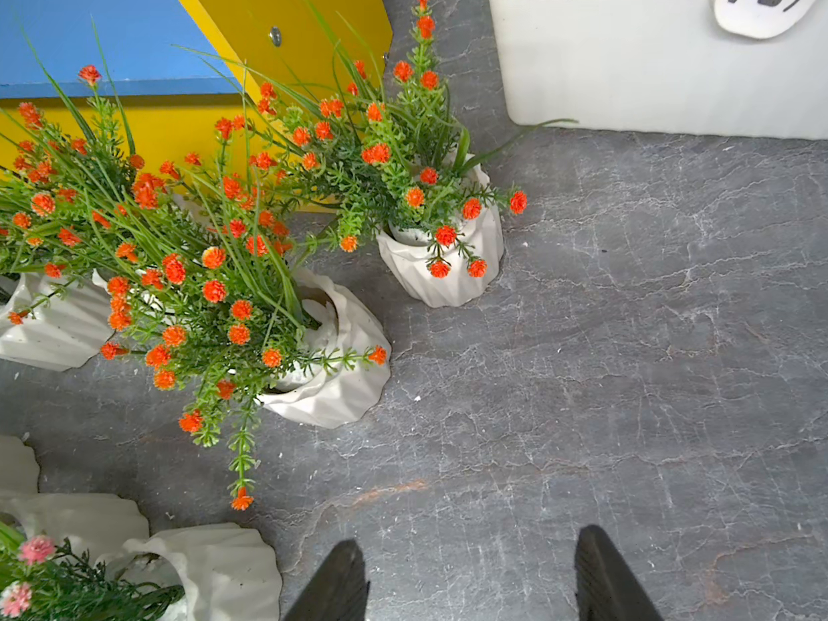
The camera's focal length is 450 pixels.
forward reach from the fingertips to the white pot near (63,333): 0.26 m
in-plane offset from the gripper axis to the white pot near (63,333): left: 0.33 m, down: 0.09 m
